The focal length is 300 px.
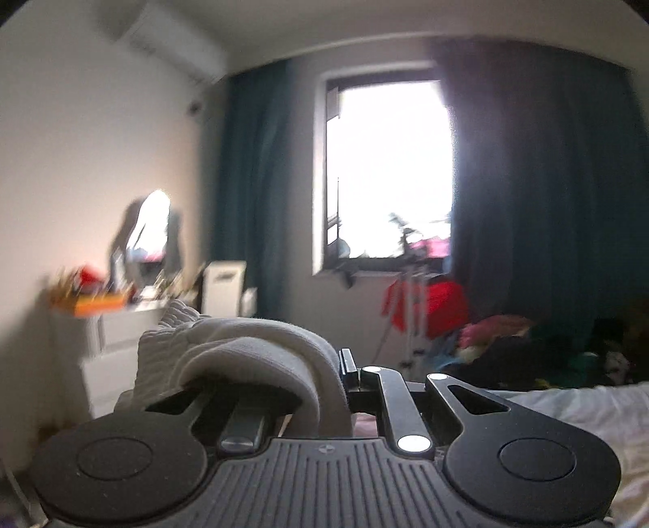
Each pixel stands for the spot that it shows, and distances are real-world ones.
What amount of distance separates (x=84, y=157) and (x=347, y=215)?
5.254 ft

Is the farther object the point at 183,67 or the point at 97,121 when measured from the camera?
the point at 183,67

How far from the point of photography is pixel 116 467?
0.139ft

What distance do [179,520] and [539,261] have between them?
174.6 cm

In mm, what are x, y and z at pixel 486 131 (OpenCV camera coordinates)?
(891, -838, 1378)

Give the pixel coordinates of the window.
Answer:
(385, 175)

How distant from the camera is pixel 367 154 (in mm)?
1825

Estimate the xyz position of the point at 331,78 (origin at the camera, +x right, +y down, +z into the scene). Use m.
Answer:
(0.024, -1.453, 1.832)

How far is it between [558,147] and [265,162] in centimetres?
183.2

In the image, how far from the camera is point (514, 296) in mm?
1396

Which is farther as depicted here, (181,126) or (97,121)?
(181,126)

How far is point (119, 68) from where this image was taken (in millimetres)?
1054

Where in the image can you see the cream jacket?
(260, 358)

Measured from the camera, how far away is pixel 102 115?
41.76 inches

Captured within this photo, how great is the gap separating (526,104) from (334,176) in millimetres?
1332

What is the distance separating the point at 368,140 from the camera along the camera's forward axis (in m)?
1.810

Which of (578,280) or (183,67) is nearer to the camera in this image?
(578,280)

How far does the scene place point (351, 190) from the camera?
6.206 ft

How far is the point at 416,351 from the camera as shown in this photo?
1360mm
